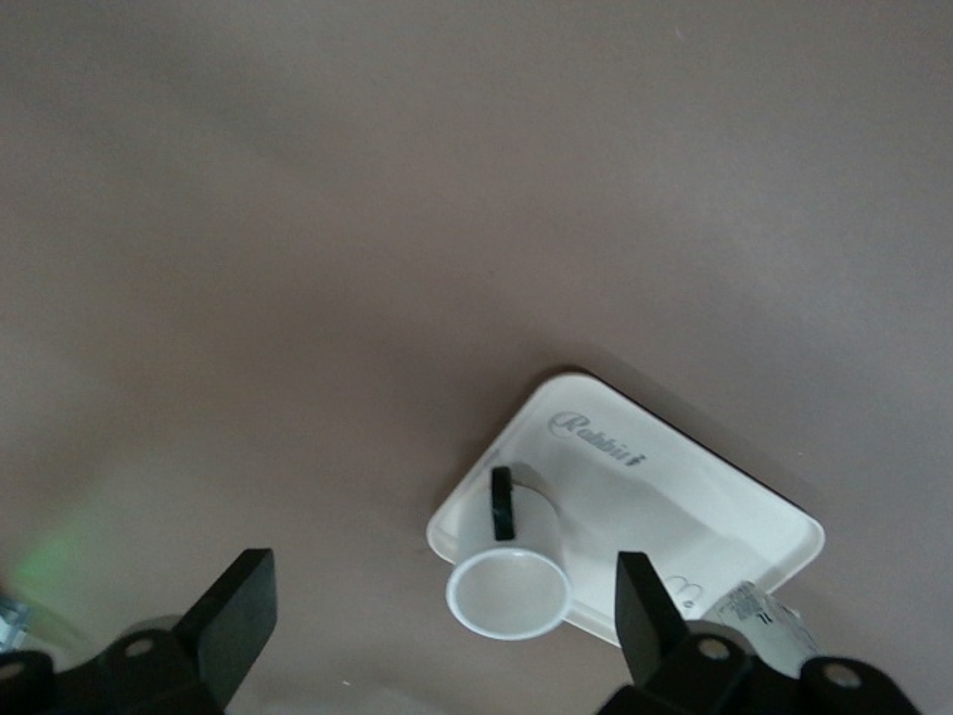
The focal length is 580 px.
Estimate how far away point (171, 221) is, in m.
0.404
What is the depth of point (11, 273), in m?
0.423
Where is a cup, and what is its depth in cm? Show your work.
Position in the image: (508, 587)
Edges: (500, 639), (529, 489)
Size in the image = sqrt((529 - 500)**2 + (639 - 489)**2) = 153 px
True size ~ 12.0 cm
Distance from the camera = focal length * true size / size in the image = 580 * 12.0 / 153 = 45.5 cm
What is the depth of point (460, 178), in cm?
39.0
